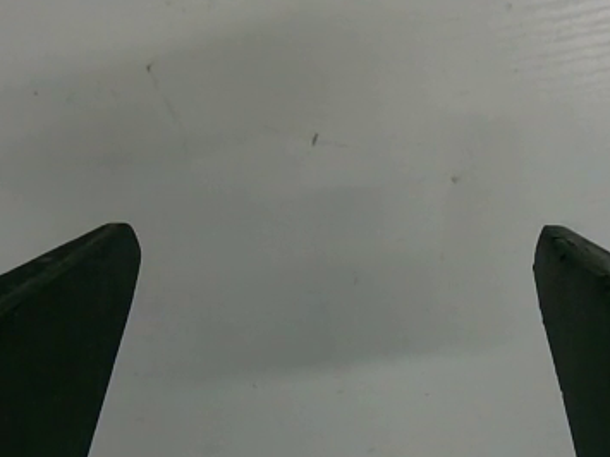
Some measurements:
Give me the range from the camera to the spot at pixel <475, 107>. Roughly is fine.

0.23 meters

Which has the larger distance to the camera, the spot at pixel <98, 442> or the spot at pixel <420, 339>?

The spot at pixel <98, 442>

What's the straight distance from the spot at pixel <198, 126> over to the spot at pixel <475, 107>? Roughly is fine.

0.11 meters

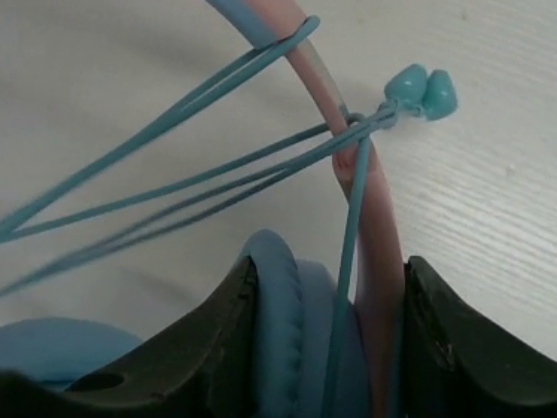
Give me the range from the camera to the spot at pixel <15, 156>. Roughly is fine.

0.32 meters

Which has the larger distance to the camera, the spot at pixel <152, 180> or the spot at pixel <240, 292>?

The spot at pixel <152, 180>

What's the straight distance from the spot at pixel <152, 180> over to the spot at pixel <453, 92>? Roughly is fine.

0.16 meters

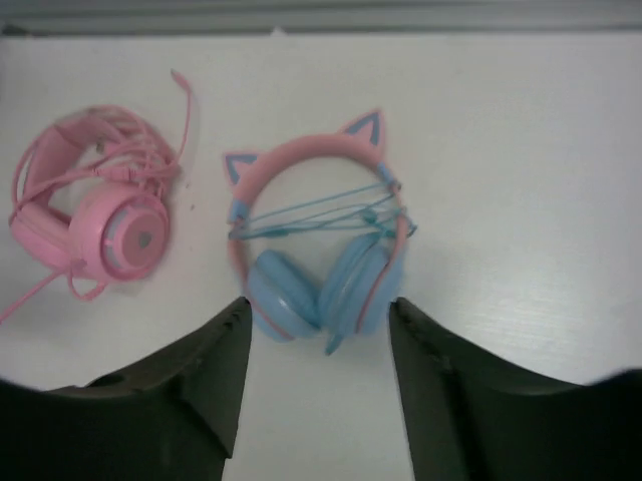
Give me the range from the camera to the spot at pixel <211, 80>. Roughly is fine.

0.45 meters

Which has the larger distance to the camera, the spot at pixel <199, 351> or the spot at pixel <366, 349>?

The spot at pixel <366, 349>

What's the straight distance from the spot at pixel <199, 351> over to the spot at pixel <422, 365>? Roughly is fine.

0.05 meters

